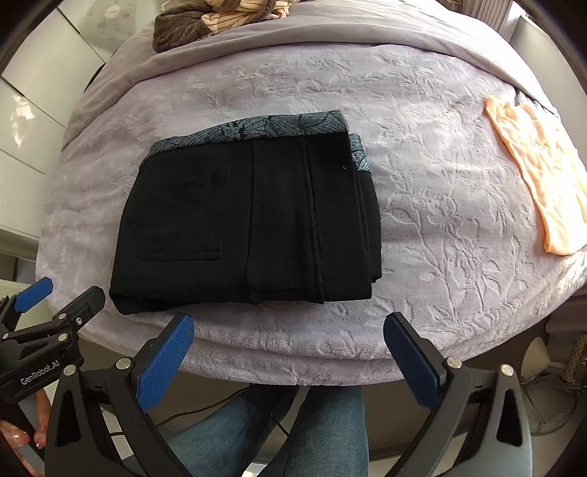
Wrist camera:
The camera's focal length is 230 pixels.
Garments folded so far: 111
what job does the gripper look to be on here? It looks like folding clothes on a bed.
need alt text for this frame Wrist-camera view of a folded dark garment lying on a quilted bedspread, with gripper jaws in the foreground.
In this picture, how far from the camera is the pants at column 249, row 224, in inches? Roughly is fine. 8 in
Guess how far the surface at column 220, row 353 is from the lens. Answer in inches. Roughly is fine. 9 in
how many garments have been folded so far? 111 garments
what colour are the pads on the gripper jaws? blue
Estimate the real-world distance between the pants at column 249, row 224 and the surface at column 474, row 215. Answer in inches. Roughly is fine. 11 in
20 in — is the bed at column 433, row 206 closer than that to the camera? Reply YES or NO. YES
